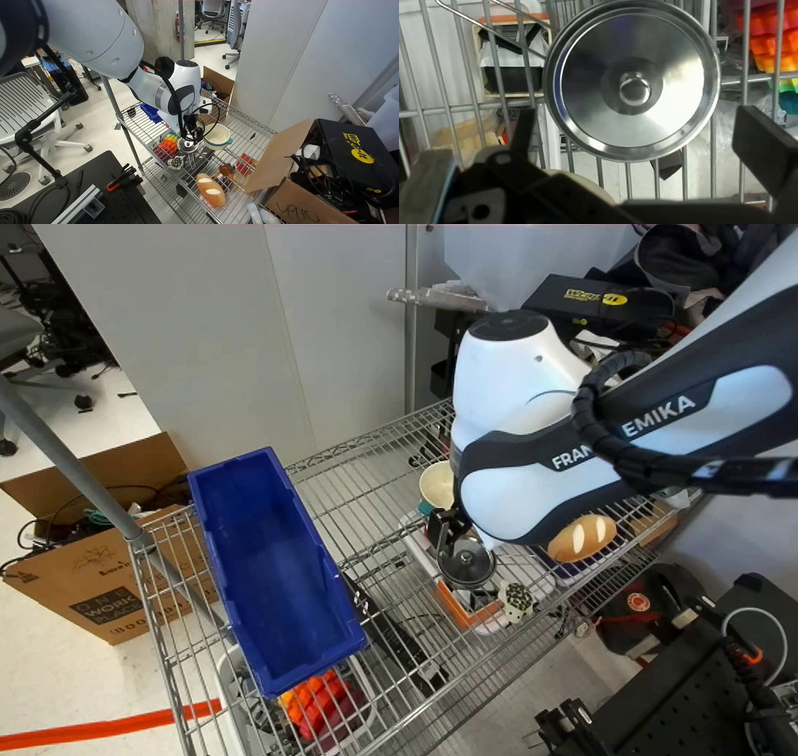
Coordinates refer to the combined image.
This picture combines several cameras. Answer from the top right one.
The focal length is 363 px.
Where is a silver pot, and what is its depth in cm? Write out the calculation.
Location: (596, 112)
Edge pixels: (543, 80), (720, 80)
Span in the image = 720 - 543 = 177 px
True span ~ 9.7 cm
Depth = focal length * true span / span in the image = 363 * 9.7 / 177 = 19.9 cm
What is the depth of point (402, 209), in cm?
9.3
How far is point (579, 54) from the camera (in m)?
0.207
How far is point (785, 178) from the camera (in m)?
0.127
